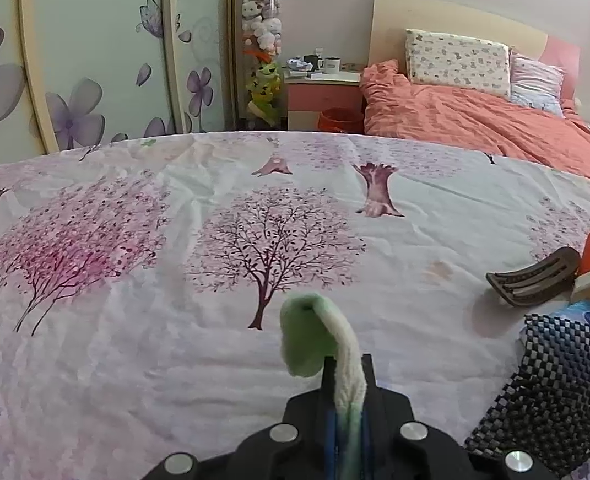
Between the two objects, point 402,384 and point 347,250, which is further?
point 347,250

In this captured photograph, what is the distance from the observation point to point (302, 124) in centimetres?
190.7

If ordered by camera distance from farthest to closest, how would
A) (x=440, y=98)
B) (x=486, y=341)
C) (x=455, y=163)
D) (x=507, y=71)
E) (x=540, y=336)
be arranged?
1. (x=507, y=71)
2. (x=440, y=98)
3. (x=455, y=163)
4. (x=486, y=341)
5. (x=540, y=336)

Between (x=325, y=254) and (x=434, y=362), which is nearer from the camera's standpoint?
(x=434, y=362)

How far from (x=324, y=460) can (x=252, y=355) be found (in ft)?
0.375

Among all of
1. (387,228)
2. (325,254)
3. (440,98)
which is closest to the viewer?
(325,254)

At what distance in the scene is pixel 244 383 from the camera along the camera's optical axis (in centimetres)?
15.9

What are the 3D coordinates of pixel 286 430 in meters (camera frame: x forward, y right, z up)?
(0.070, -0.003, -0.044)

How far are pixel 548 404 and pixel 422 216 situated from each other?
17.7cm

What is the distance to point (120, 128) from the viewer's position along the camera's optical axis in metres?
1.069

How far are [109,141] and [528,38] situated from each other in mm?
2366

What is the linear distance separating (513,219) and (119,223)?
353 mm

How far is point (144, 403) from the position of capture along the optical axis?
14.9 cm

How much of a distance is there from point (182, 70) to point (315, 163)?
1.400m

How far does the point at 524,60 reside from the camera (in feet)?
5.162

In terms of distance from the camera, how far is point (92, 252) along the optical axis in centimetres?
24.4

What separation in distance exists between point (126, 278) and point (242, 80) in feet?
7.071

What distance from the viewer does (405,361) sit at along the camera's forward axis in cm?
16.4

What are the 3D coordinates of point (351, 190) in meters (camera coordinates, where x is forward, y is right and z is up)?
(0.295, 0.049, 0.044)

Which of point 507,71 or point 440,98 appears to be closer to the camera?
point 440,98

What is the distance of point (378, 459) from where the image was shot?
60 millimetres

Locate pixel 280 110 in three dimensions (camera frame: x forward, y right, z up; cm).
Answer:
(204.1, -11.4, 82.0)

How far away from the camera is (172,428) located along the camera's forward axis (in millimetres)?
139
